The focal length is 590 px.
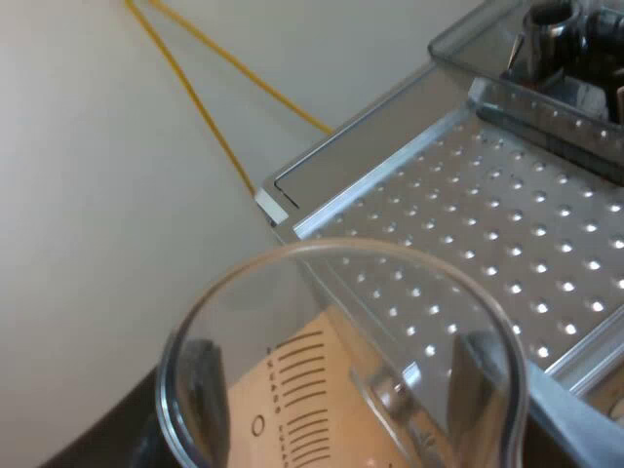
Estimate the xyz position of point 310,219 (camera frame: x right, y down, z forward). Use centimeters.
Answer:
(-0.6, -2.0, 39.9)

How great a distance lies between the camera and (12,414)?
1155 mm

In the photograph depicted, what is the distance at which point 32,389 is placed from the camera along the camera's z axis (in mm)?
1147

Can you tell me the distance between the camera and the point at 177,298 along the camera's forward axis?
1199 mm

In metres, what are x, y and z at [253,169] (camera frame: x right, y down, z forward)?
(-0.124, -0.151, 1.118)

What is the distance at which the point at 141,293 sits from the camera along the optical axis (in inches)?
45.37

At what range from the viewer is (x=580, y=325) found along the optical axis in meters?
0.28

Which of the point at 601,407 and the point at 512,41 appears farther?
the point at 512,41

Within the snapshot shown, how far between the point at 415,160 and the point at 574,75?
0.11 m

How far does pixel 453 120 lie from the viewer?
410mm

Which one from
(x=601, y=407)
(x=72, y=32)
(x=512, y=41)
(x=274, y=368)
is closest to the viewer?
(x=274, y=368)

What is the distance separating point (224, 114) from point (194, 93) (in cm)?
6.8

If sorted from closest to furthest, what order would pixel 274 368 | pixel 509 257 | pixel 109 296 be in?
pixel 274 368, pixel 509 257, pixel 109 296

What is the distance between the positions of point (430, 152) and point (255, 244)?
837 millimetres

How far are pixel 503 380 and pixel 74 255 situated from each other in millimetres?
1064

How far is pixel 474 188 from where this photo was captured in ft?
1.21

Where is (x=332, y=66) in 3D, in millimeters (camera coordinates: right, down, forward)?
(24, -332, 1081)

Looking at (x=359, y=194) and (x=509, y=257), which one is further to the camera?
(x=359, y=194)

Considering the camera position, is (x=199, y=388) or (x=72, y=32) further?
(x=72, y=32)

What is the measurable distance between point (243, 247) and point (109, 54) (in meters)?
0.45

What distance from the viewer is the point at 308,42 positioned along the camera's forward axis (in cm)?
104.0

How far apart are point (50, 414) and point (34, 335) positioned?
203 millimetres

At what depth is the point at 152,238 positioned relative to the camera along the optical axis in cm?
110.2
